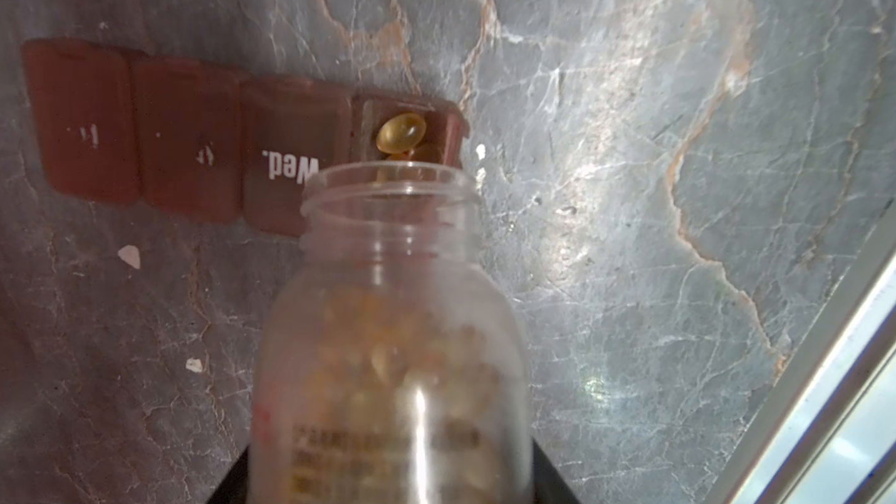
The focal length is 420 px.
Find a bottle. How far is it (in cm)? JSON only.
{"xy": [391, 429], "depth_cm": 5.8}
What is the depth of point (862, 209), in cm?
12.2
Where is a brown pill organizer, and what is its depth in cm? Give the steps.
Position in the image: (182, 133)
Endpoints: (222, 222), (247, 73)
Size in pixels = sqrt((247 - 222)^2 + (222 - 73)^2) = 151 px
Physical size ≈ 3.9 cm
Distance from the camera = focal length * physical size / size in pixels = 420 * 3.9 / 151 = 10.8 cm
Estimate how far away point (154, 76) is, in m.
0.106
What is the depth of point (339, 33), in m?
0.119
